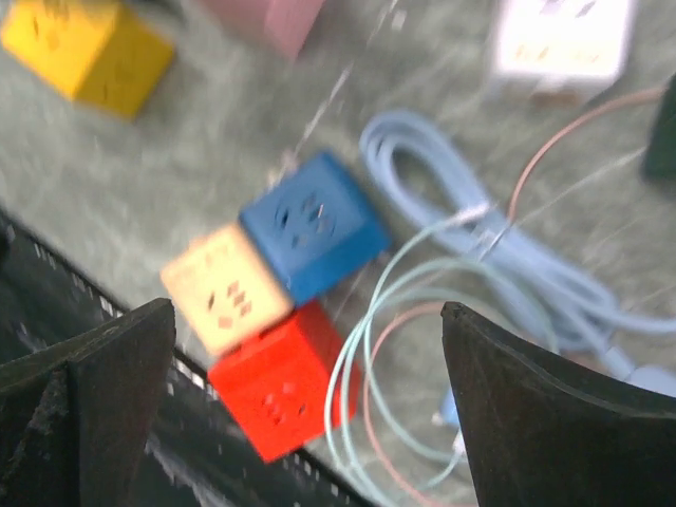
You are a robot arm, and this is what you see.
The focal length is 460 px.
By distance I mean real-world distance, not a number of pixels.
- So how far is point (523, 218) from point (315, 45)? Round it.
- roughly 16 centimetres
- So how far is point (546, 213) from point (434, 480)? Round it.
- roughly 18 centimetres
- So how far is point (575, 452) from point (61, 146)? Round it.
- roughly 36 centimetres
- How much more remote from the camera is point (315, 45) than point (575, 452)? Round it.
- Close to 21 centimetres.
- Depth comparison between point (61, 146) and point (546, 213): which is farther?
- It's point (61, 146).
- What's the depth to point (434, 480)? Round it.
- It's 29 centimetres away.
